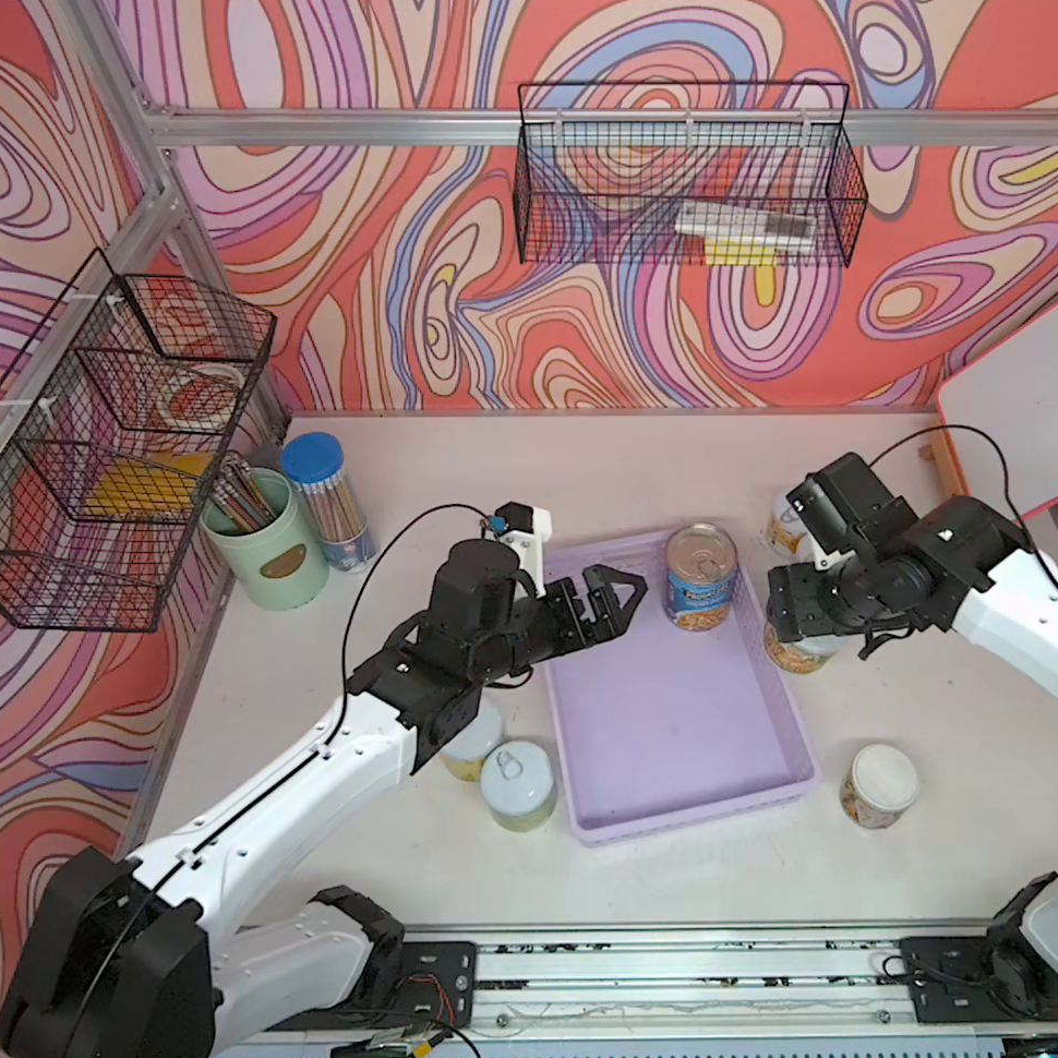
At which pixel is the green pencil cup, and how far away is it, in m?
(255, 523), 0.938 m
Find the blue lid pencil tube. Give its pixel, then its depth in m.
(315, 464), 0.906 m
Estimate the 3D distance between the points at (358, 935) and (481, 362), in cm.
78.2
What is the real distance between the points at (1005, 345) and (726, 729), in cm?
67.0
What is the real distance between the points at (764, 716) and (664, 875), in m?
0.207
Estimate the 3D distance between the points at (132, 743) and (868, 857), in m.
0.820
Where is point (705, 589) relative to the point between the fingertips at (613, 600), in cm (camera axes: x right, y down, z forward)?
10.4, 0.3, 11.0
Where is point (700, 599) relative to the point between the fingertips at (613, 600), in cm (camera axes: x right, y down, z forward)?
10.0, 1.6, 12.0
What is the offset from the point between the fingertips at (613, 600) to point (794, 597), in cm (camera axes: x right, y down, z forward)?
15.9, -1.8, -10.8
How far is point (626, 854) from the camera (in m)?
0.834
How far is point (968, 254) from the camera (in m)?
1.050
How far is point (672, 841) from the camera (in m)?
0.838
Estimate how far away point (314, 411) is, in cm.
125.6
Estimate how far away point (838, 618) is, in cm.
67.6
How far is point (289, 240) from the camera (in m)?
1.034
